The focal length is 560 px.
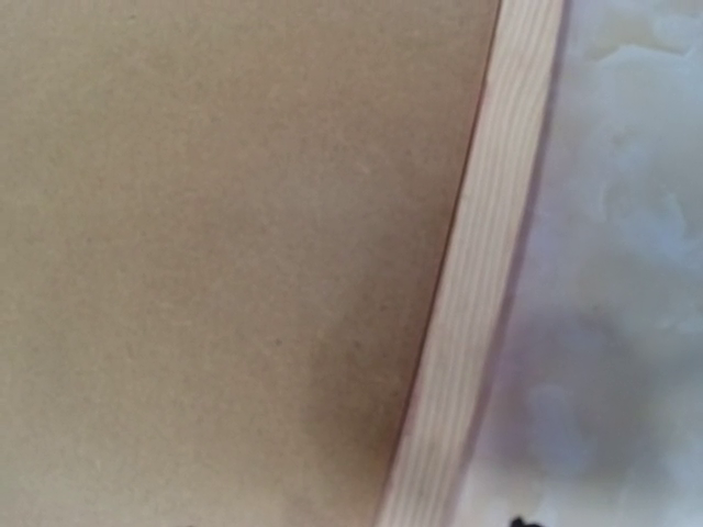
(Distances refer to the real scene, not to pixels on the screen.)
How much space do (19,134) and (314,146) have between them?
0.09m

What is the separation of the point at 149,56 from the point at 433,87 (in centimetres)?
8.0

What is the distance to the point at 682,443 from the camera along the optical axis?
12.9cm

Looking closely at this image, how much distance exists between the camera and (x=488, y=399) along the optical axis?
13.8 centimetres

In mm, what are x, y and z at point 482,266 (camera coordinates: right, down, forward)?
(31, 1, 127)

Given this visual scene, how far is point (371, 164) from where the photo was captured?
0.456 feet

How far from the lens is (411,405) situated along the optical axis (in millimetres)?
128

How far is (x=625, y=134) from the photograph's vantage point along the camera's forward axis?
0.14 meters

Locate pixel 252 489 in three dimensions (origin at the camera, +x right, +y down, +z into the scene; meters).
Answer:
(-0.024, 0.057, 0.136)

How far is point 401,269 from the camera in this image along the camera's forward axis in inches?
5.33

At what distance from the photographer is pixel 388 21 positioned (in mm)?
142

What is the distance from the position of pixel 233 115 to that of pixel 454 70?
59 mm

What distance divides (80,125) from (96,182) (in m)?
0.02

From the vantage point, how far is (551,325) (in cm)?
13.7

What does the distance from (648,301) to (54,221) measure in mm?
163

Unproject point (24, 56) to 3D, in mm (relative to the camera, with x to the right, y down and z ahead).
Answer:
(-101, -65, 155)

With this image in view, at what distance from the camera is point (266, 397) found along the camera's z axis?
5.43 inches

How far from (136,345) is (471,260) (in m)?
0.09
